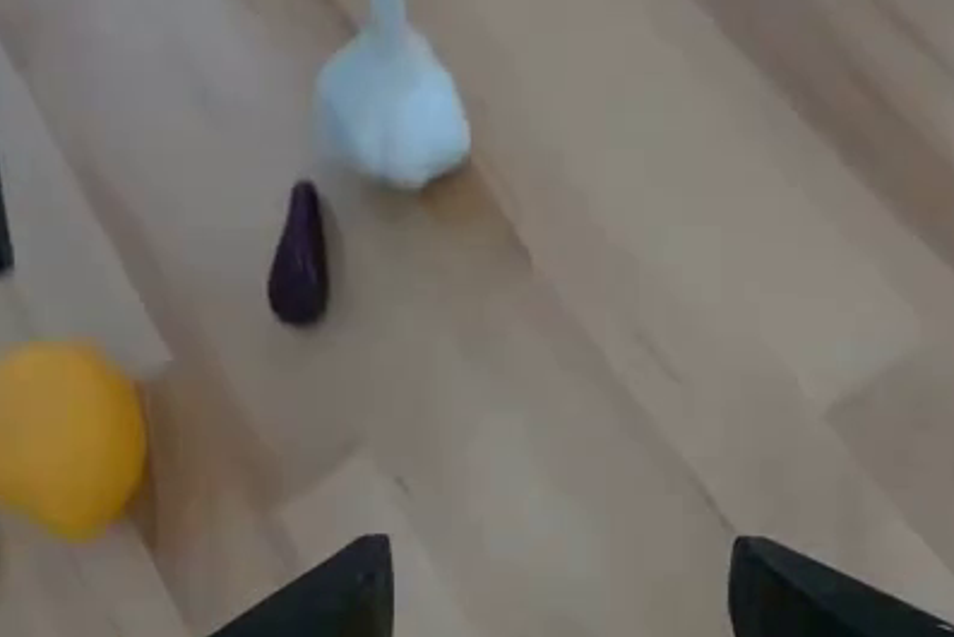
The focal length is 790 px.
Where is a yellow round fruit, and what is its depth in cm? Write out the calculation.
Location: (54, 414)
Endpoints: (17, 510), (102, 353)
Apparent size = √((102 − 17)² + (510 − 353)²) = 179 px
True size ≈ 6.2 cm
Distance = focal length × true size / apparent size = 790 × 6.2 / 179 = 27.4 cm
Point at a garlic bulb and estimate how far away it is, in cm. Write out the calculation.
Location: (390, 106)
Endpoints: (319, 139), (441, 66)
Apparent size = √((441 − 319)² + (139 − 66)²) = 142 px
True size ≈ 5.1 cm
Distance = focal length × true size / apparent size = 790 × 5.1 / 142 = 28.4 cm
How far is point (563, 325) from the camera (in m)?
0.29
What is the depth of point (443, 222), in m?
0.31
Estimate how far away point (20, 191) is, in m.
0.35
